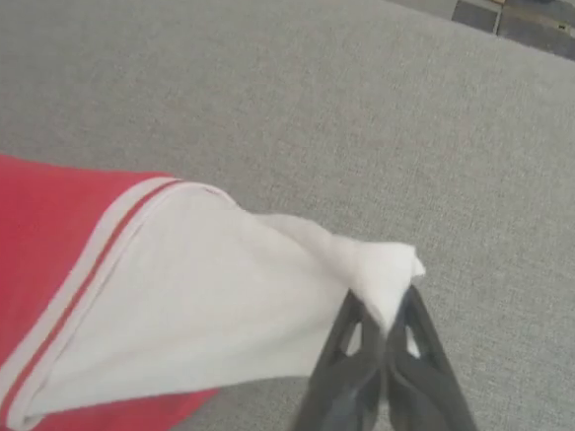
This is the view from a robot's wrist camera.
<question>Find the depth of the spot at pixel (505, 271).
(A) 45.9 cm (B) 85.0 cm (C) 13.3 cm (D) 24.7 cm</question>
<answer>D</answer>
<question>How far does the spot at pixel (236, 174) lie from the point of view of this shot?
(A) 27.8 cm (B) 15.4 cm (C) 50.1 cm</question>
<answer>A</answer>
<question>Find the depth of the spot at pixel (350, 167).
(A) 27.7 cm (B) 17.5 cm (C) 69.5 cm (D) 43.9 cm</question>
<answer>A</answer>
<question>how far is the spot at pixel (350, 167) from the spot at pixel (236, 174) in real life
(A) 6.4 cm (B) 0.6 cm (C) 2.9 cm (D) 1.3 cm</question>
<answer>A</answer>
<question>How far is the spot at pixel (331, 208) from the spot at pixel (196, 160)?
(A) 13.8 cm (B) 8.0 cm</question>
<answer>B</answer>
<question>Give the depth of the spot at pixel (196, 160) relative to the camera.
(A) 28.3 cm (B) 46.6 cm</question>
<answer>A</answer>
